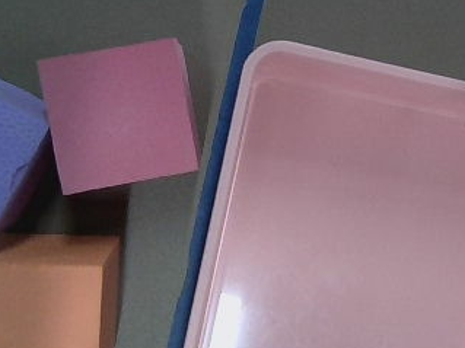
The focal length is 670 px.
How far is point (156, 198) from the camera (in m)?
0.358
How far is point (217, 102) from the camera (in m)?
0.358
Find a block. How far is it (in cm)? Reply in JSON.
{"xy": [118, 104], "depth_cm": 29.5}
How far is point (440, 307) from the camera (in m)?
0.381
